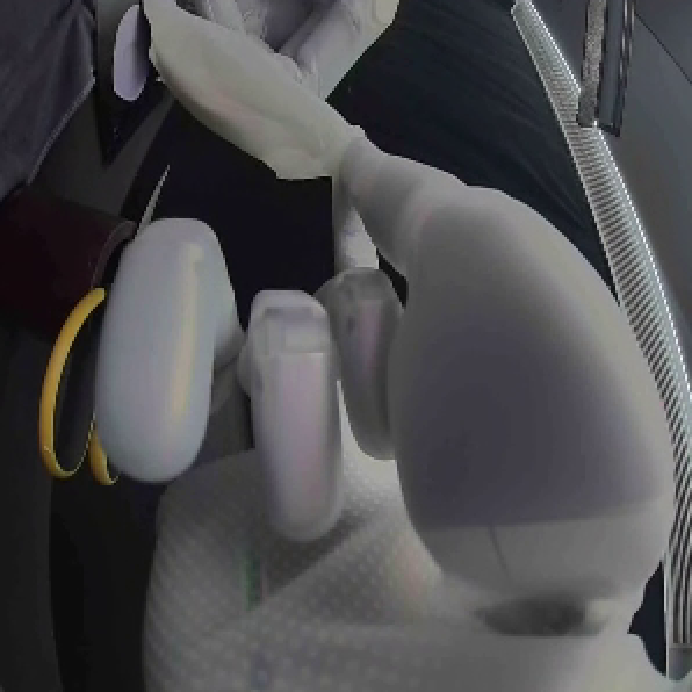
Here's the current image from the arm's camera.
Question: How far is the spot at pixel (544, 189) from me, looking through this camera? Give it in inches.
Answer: approx. 48.9in

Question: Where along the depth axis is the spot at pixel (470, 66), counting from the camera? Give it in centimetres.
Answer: approx. 145.4cm

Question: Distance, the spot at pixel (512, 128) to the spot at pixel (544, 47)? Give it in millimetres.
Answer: approx. 1000mm

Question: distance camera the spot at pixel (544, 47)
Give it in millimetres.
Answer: approx. 1516mm

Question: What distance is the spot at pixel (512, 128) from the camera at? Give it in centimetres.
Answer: approx. 133.8cm

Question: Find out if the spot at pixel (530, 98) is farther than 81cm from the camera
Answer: yes

